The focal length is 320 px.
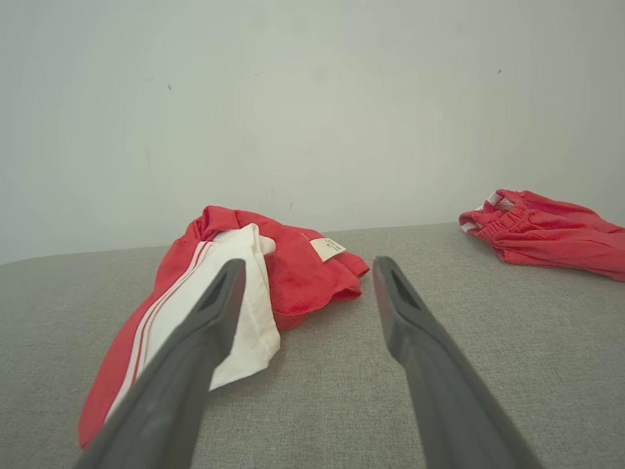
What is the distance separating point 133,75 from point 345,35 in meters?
0.386

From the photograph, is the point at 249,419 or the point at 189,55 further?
the point at 189,55

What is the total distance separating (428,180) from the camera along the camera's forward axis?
23.84 inches

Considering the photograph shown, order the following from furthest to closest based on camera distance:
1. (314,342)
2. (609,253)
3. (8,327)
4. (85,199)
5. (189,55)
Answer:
(85,199) → (189,55) → (8,327) → (609,253) → (314,342)

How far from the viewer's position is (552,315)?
10.03 inches

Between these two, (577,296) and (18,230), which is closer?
(577,296)

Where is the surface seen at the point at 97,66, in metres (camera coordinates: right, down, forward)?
(-0.394, -0.309, 0.595)

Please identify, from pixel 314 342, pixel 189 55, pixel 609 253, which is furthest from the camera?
pixel 189 55

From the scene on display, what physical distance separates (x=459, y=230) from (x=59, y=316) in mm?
505

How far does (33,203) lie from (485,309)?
90.8cm

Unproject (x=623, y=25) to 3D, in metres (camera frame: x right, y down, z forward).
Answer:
(0.505, -0.341, 0.490)

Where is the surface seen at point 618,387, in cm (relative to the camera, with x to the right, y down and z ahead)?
(20.4, 10.1, 18.8)

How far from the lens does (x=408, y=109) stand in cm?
56.8

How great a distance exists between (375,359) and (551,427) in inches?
4.56

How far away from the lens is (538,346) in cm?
22.8

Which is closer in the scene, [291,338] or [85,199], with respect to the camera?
[291,338]

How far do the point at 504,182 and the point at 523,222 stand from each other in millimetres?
304

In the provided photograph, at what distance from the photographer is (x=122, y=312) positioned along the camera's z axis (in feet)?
1.079

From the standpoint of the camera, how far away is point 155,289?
284mm

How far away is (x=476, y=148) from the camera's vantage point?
0.578m

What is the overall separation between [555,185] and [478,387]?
2.249 ft

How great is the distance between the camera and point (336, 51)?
549mm

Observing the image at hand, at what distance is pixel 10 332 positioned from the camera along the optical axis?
0.325 meters
